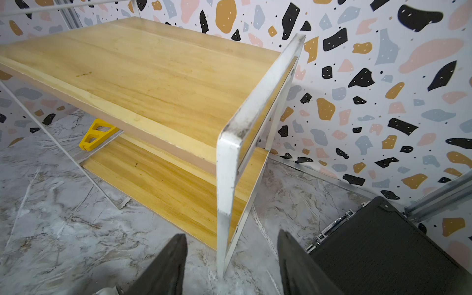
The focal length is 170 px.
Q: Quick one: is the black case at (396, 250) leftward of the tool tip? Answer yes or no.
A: no
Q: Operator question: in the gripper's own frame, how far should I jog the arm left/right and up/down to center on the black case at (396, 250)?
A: 324 mm to the right, then 230 mm down
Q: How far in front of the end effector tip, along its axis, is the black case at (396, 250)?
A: 147 mm
